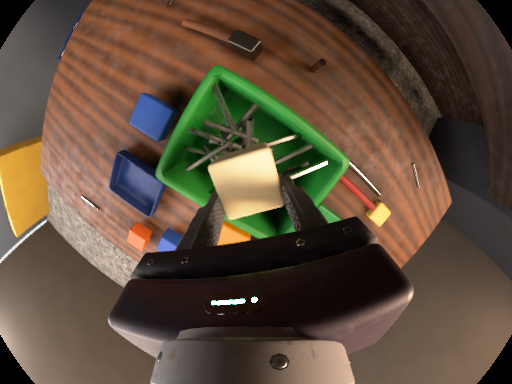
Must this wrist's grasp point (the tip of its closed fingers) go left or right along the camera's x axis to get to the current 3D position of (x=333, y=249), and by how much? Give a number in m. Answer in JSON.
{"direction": "right", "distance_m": 0.032}

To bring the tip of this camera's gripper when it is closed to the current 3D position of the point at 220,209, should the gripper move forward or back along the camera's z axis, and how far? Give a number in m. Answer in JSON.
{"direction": "back", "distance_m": 0.020}

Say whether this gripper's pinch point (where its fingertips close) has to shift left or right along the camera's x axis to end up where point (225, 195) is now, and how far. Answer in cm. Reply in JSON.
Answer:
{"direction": "left", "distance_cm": 2.5}

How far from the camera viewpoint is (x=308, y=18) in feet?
0.834

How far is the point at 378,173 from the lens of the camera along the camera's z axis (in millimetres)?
402

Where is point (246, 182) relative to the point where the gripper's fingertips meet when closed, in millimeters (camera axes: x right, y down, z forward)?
(-5, -11, -25)

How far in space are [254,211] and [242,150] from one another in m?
0.063

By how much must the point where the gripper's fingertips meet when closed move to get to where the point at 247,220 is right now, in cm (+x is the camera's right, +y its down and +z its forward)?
(-1.2, 5.1, 14.1)

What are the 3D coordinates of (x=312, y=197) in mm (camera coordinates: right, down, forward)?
(101, 10, 305)

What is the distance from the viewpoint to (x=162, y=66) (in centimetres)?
29.6

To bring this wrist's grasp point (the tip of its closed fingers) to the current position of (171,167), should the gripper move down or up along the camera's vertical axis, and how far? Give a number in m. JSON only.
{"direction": "up", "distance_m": 0.048}

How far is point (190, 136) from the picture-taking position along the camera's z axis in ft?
0.996

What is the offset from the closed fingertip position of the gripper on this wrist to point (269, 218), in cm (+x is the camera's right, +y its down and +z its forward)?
(3.4, 5.8, 20.9)

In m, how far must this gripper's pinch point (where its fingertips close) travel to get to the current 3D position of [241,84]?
0.164

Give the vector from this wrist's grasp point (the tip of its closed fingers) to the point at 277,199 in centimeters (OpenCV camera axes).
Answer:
(2.4, 0.5, -1.9)

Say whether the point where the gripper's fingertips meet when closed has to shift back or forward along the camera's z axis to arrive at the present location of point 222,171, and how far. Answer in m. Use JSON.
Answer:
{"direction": "back", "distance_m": 0.030}

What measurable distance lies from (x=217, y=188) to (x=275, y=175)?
5.5 cm

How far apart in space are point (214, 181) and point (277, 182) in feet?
0.191

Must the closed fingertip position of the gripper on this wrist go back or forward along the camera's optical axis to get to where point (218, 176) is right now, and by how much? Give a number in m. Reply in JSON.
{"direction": "back", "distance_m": 0.028}

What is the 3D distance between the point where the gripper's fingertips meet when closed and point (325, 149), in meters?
0.159
